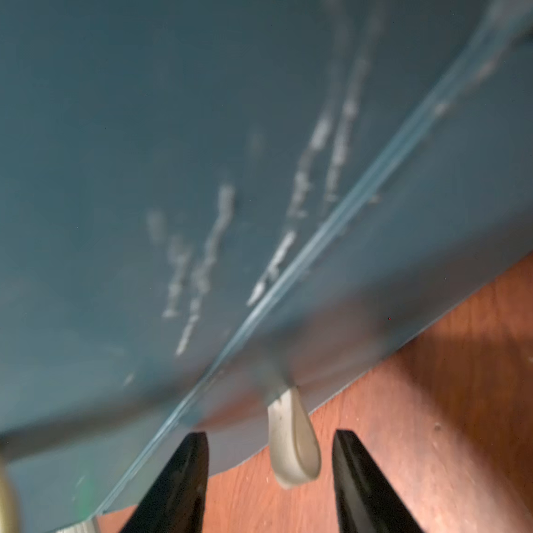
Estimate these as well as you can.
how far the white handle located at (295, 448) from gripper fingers 0.8 cm
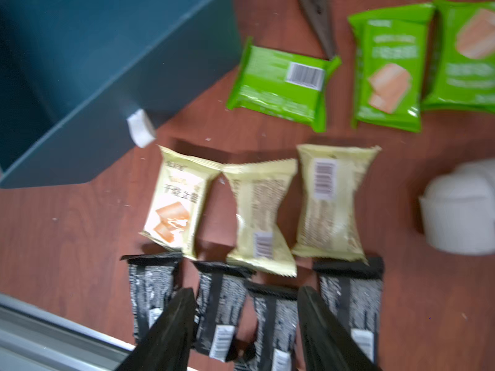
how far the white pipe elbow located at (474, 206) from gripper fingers 14.2 cm
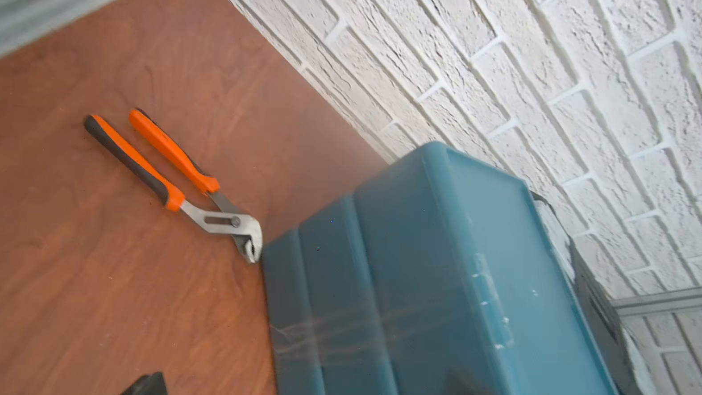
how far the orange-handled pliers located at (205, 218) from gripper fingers 25.2 cm
